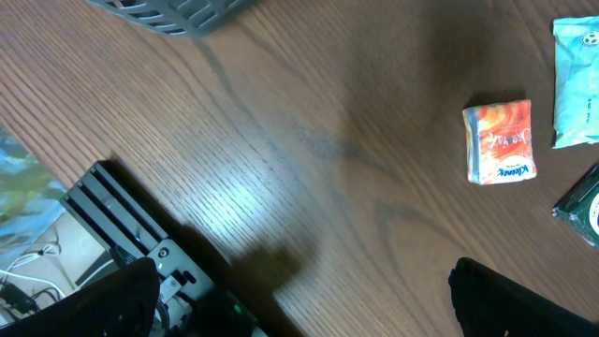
In the photo, the dark green packet is found to the right of the gripper.
Seen from the wrist camera, the orange tissue pack is offset from the fingertips by 0.176 metres to the right.
The dark green packet has a depth from the camera of 0.287 metres.
The fingertips would come level with the orange tissue pack after a forward move of 0.190 metres.
